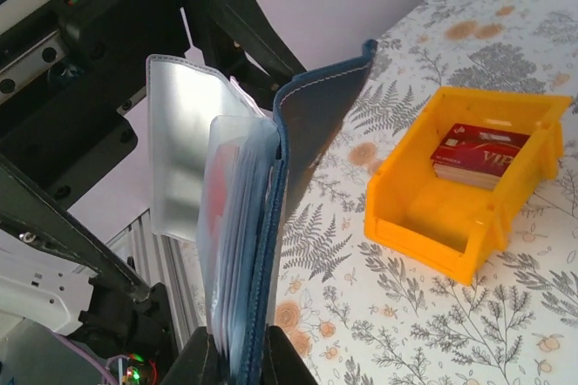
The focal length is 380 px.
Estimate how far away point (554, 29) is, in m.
0.456
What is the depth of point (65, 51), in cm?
14.9
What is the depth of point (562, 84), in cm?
41.2
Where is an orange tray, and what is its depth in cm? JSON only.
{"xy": [441, 219], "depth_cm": 41.0}
